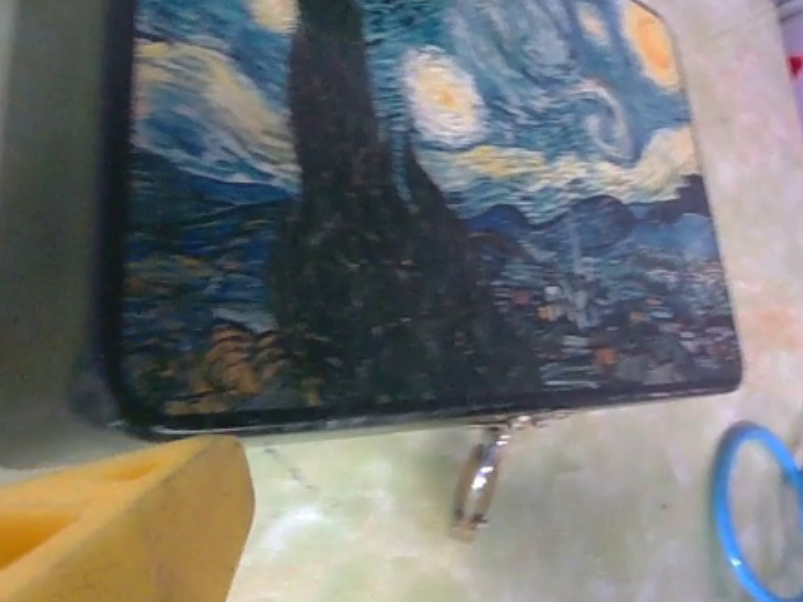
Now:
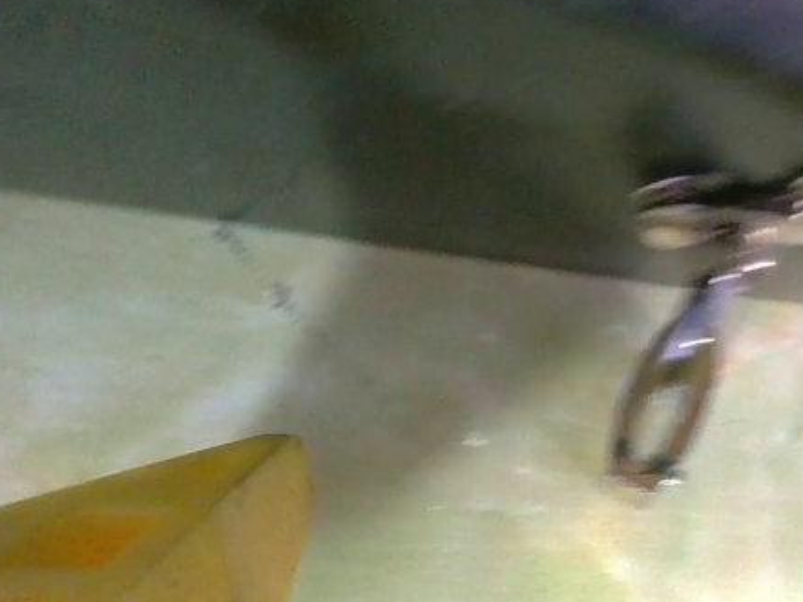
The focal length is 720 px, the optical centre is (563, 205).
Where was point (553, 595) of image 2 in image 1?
[431, 594]
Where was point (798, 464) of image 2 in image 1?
[548, 505]
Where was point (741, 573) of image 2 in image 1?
[522, 568]
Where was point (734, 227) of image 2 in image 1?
[496, 430]
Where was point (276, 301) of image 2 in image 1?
[295, 477]
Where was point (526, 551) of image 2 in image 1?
[417, 574]
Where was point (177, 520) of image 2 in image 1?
on the gripper
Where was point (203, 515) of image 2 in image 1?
on the gripper
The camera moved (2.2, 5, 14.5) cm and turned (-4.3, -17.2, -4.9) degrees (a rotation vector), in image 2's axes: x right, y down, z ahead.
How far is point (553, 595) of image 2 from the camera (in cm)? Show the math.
Same point in image 1: (431, 594)
Lens distortion: small
With the camera's turn undone = (431, 594) rotated by (4.3, 17.2, 4.9) degrees = (621, 518)
Disparity in y = 518 − 595 = -77 px
Pixels from centre = 518 − 205 = 313 px
Depth = (focal length × move down − pixels from centre × move ahead) ÷ disparity = (720 × 5 − 313 × 14.5) ÷ (-77) = (3600 − 4538.5) ÷ (-77) = -938.5 ÷ (-77) = 12.2 cm
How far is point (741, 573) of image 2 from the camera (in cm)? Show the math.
Same point in image 1: (522, 568)
Lens distortion: small
With the camera's turn undone = (522, 568) rotated by (4.3, 17.2, 4.9) degrees = (710, 514)
Disparity in y = 514 − 573 = -59 px
Pixels from centre = 514 − 205 = 309 px
Depth = (focal length × move down − pixels from centre × move ahead) ÷ disparity = (720 × 5 − 309 × 14.5) ÷ (-59) = (3600 − 4480.5) ÷ (-59) = -880.5 ÷ (-59) = 14.9 cm
